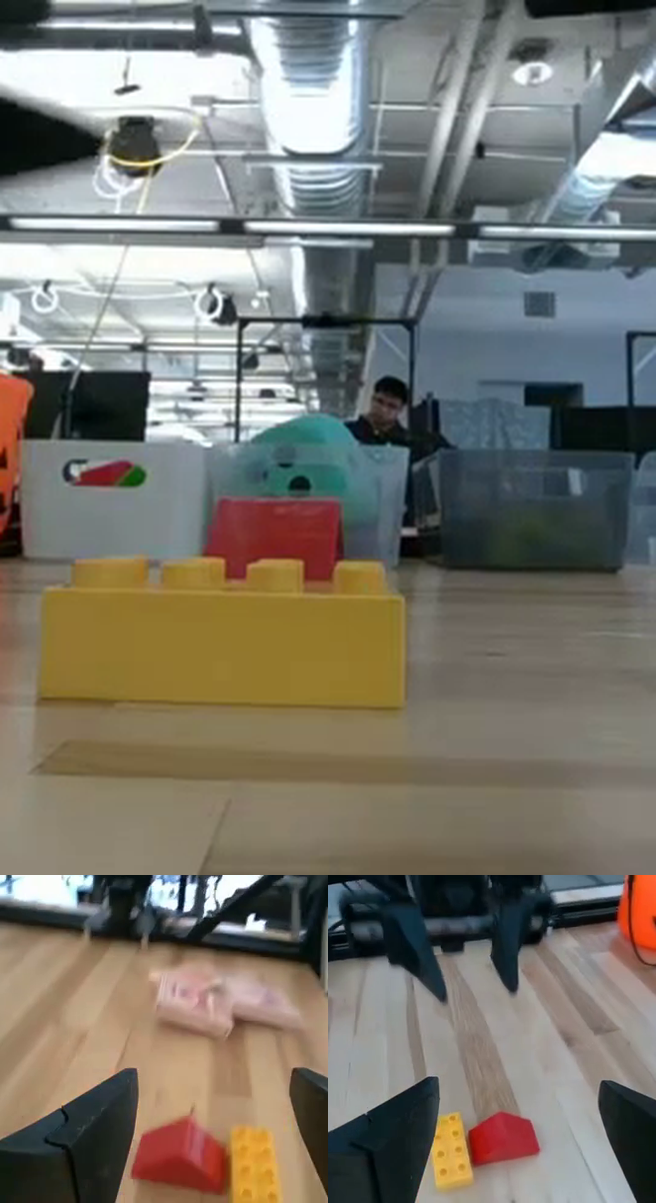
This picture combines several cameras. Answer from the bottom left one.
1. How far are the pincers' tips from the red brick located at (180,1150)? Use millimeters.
117 mm
